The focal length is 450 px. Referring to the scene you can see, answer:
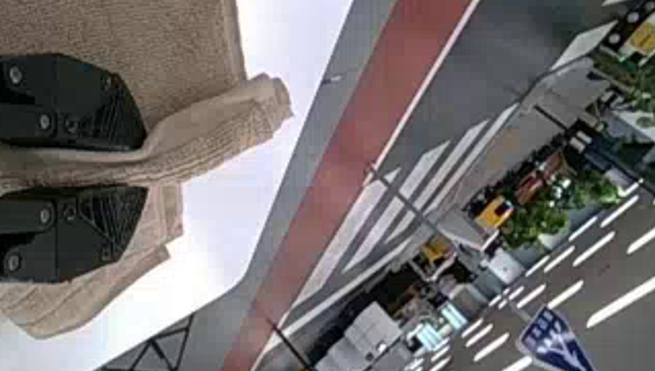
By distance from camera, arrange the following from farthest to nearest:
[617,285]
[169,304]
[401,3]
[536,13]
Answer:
[617,285], [536,13], [401,3], [169,304]

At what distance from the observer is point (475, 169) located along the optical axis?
736.0 cm

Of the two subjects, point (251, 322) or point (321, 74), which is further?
point (251, 322)

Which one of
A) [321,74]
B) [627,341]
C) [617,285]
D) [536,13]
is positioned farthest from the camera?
[617,285]

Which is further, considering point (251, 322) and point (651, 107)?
point (651, 107)

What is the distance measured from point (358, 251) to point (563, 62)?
403.0 cm

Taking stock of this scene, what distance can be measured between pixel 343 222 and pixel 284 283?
832 millimetres

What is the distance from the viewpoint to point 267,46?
374mm

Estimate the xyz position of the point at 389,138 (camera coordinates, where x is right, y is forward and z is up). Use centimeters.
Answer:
(46.1, 341.9, 36.2)

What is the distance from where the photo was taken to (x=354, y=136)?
288.6 centimetres

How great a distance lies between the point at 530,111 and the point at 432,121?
12.565ft

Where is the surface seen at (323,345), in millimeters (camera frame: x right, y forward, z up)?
(-101, 8940, -3171)

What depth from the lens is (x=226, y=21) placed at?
294 mm

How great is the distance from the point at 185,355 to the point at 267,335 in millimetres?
1787

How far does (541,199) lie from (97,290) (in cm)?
1171.0

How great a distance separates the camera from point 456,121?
4573mm

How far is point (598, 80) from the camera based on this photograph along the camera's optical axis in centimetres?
818.2

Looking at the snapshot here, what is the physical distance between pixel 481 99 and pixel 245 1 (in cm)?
464.5

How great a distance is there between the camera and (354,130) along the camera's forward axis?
2812 millimetres

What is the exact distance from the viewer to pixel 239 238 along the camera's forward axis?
0.62m

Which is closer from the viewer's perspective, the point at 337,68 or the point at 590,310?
the point at 337,68

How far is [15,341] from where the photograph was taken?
428 millimetres

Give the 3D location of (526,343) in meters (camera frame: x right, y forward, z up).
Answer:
(1.223, 2.857, -0.975)
